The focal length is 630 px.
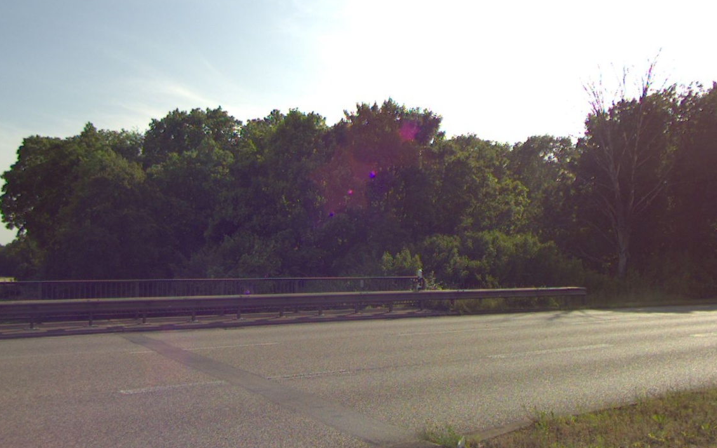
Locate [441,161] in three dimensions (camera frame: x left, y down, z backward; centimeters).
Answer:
(-418, -310, -3320)

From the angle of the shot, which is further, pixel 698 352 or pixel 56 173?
pixel 56 173

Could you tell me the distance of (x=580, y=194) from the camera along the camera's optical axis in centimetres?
4370

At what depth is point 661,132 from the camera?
40.7 metres

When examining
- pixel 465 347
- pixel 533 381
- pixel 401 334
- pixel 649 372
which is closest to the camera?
pixel 533 381

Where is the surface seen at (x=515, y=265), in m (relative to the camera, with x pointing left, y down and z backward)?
(-6.60, 1.71, -27.66)

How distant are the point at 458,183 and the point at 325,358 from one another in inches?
945

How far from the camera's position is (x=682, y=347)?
10.8 meters

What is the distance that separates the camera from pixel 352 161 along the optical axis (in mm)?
30952

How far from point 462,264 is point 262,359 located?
18149mm

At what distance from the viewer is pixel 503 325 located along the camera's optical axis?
14828 millimetres

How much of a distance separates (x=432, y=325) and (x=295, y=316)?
4057 millimetres

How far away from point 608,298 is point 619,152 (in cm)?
1794

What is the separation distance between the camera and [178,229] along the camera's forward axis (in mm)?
68020

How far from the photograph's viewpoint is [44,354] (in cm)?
933

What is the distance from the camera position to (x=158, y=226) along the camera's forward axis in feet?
186

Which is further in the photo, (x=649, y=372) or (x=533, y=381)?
(x=649, y=372)

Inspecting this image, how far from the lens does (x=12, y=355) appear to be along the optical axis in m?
9.20

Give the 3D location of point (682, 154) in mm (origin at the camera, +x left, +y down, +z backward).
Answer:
(-18506, -3769, -38755)

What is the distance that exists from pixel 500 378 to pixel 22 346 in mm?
8142

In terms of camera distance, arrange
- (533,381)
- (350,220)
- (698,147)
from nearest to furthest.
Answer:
(533,381) < (350,220) < (698,147)

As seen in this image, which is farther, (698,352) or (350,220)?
(350,220)

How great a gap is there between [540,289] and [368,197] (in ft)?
50.0
